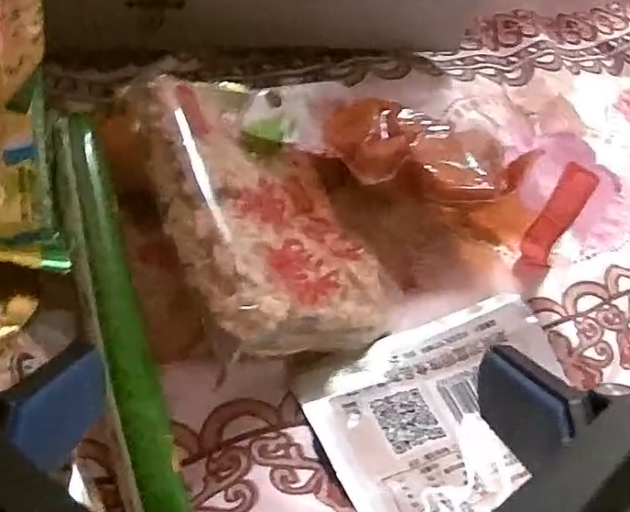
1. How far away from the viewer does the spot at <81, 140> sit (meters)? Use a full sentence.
The camera sees the spot at <81, 140> at a depth of 0.21 m.
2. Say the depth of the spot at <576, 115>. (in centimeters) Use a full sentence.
From where the picture was taken, the spot at <576, 115> is about 35 cm away.
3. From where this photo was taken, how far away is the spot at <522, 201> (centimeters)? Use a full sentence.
Along the camera's viewing axis, the spot at <522, 201> is 29 cm out.
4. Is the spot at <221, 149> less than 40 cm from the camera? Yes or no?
yes
